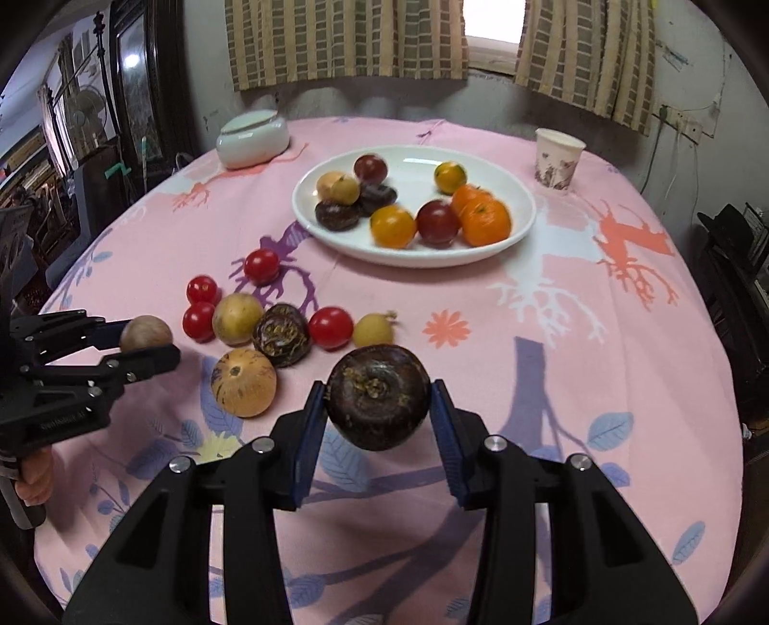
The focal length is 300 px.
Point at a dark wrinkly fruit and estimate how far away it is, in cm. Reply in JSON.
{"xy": [378, 389], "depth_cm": 10.6}
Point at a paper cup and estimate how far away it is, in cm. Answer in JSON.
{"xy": [559, 150], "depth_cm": 28.6}
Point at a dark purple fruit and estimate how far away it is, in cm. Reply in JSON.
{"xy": [337, 218], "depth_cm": 26.2}
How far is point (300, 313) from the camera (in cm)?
20.0
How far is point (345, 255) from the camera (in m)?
0.259
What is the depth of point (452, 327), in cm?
20.7
